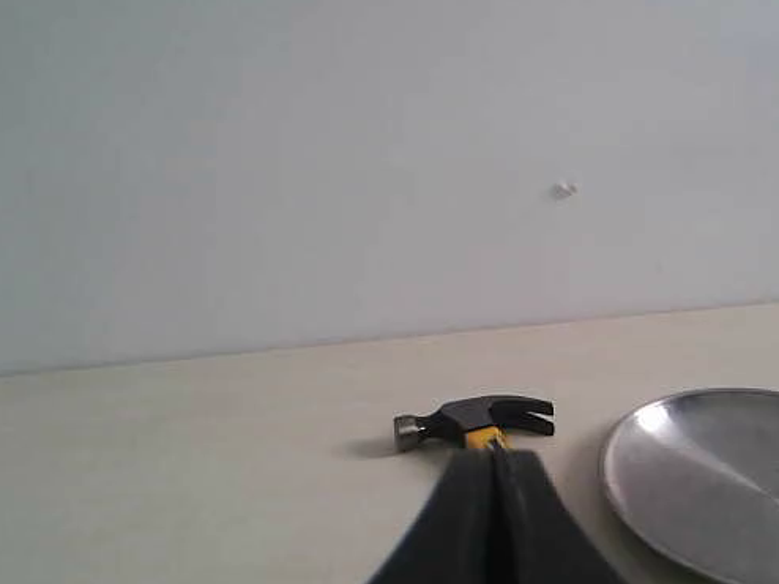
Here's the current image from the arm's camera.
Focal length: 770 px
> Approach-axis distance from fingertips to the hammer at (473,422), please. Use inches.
Around 14 inches.
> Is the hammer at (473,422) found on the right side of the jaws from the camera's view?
No.
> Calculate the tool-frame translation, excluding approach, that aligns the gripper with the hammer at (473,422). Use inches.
Left 1 inch and down 7 inches.
